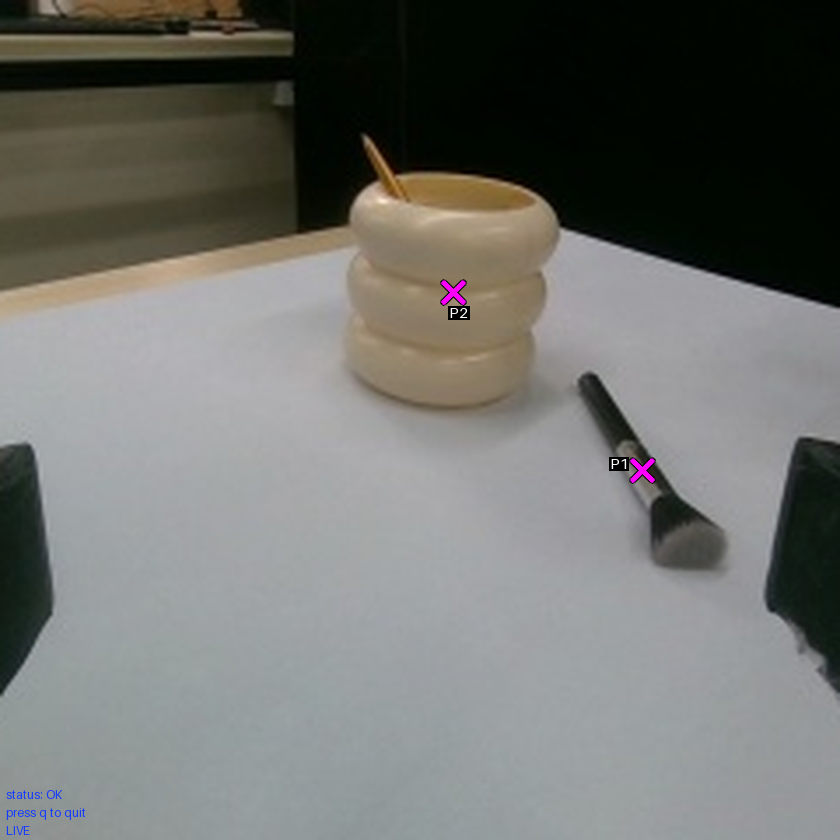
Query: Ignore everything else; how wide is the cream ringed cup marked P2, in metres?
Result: ~0.097 meters
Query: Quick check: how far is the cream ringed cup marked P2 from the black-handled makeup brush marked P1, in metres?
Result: ~0.114 meters
